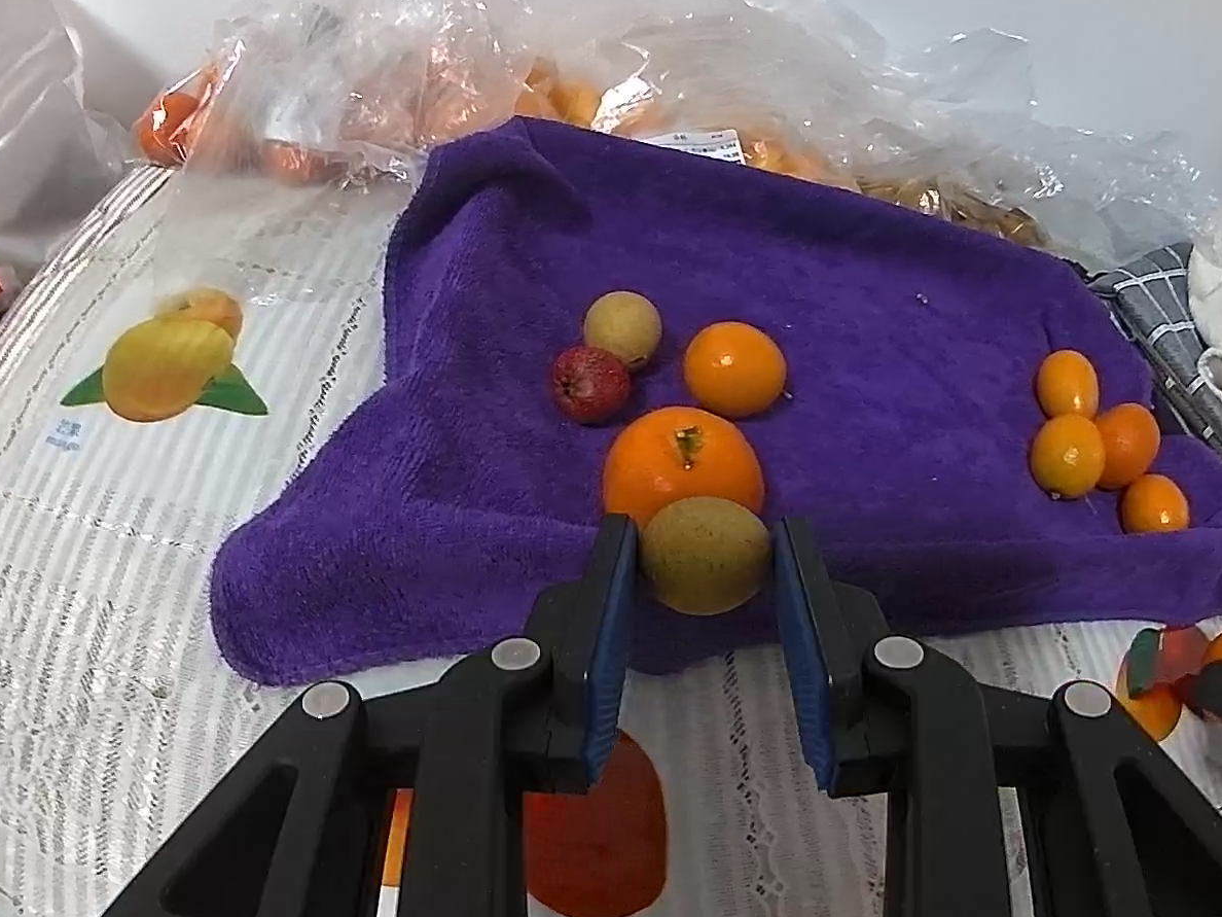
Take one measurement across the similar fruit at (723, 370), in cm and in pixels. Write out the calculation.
Physical size ≈ 3.3 cm
Endpoints: (684, 370), (786, 370)
Size in the image = 786 − 684 = 102 px
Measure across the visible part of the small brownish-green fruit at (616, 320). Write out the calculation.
Physical size ≈ 2.6 cm
Endpoints: (590, 305), (657, 346)
Size in the image = √((657 − 590)² + (346 − 305)²) = 79 px
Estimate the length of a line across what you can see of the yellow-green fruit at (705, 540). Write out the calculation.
Physical size ≈ 2.3 cm
Endpoints: (705, 496), (705, 614)
Size in the image = 614 − 496 = 118 px
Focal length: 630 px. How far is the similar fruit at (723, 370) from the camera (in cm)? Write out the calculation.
Depth = focal length × physical size ÷ size in the image = 630 × 3.3 ÷ 102 = 20.4 cm
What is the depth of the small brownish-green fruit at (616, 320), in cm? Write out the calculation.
Depth = focal length × physical size ÷ size in the image = 630 × 2.6 ÷ 79 = 20.7 cm
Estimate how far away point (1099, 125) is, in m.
0.418
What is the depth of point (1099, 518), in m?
0.228
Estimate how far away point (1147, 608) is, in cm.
19.3
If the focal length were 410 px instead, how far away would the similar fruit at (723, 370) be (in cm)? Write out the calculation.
Depth = focal length × physical size ÷ size in the image = 410 × 3.3 ÷ 102 = 13.3 cm
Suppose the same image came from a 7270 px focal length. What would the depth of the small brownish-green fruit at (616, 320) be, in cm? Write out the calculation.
Depth = focal length × physical size ÷ size in the image = 7270 × 2.6 ÷ 79 = 239.3 cm
